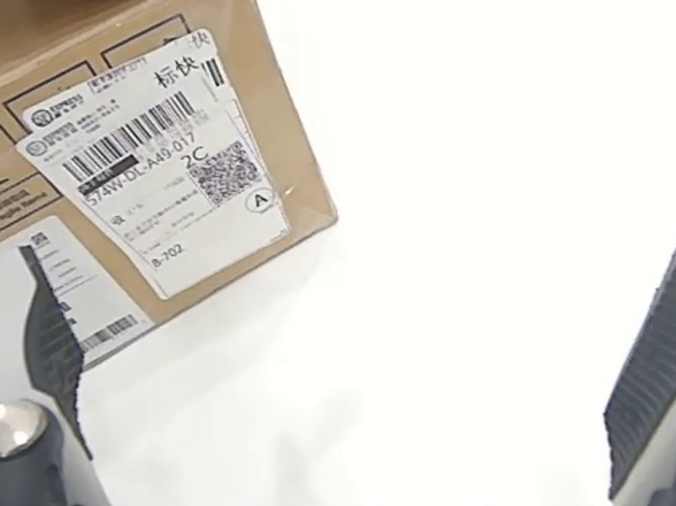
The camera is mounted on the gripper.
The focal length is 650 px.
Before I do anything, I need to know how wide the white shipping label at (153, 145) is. It measures about 0.07 meters.
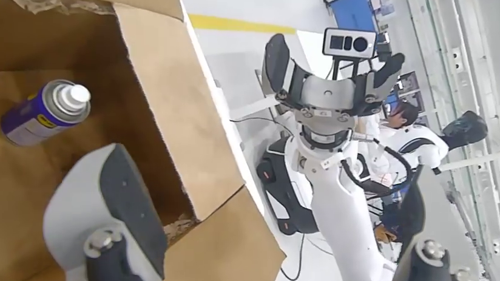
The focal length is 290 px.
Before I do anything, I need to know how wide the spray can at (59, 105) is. It measures about 0.04 meters.
